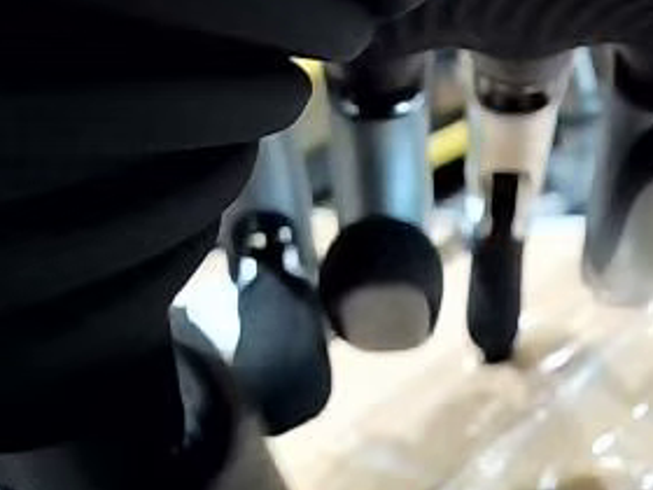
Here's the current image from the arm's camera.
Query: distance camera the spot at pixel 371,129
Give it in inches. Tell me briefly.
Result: From the viewpoint of this photo, the spot at pixel 371,129 is 5.0 in away.
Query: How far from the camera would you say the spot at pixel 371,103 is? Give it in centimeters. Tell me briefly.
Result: The camera sees the spot at pixel 371,103 at a depth of 12.1 cm.
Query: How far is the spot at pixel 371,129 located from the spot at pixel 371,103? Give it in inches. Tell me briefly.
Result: The distance from the spot at pixel 371,129 to the spot at pixel 371,103 is 0.3 in.
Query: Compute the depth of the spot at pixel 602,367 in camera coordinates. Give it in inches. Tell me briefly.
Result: Looking through the camera, the spot at pixel 602,367 is about 6.8 in away.
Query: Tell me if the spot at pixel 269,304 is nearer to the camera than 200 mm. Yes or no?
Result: yes
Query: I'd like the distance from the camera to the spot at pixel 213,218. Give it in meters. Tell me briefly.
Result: The spot at pixel 213,218 appears at a camera distance of 0.066 m.
